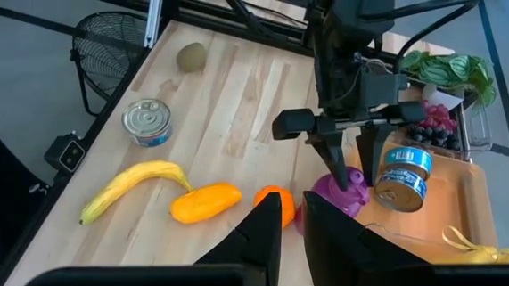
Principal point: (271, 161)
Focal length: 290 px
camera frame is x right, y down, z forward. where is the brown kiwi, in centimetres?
-16.3, -22.1, 62.0
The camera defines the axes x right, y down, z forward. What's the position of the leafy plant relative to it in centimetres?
38.5, -17.7, 59.0
